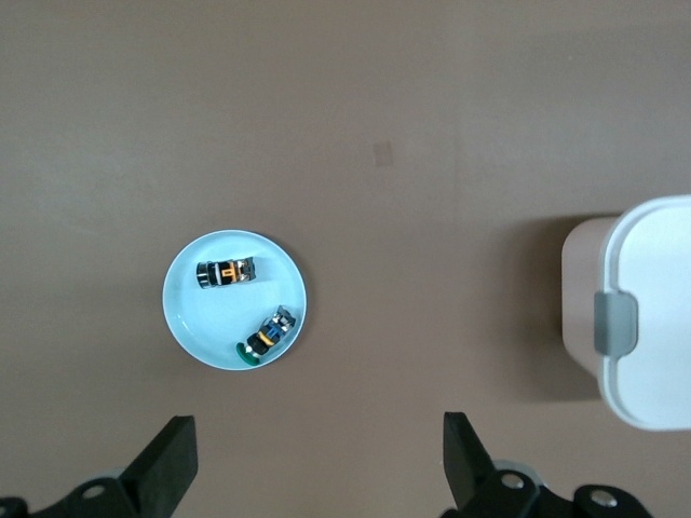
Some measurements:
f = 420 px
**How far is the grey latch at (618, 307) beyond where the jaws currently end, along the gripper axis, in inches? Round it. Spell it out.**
nine inches

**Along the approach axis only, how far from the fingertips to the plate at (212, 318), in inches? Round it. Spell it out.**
sixteen inches

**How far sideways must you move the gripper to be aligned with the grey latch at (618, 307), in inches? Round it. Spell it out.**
right eleven inches

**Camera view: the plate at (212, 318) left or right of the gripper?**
left

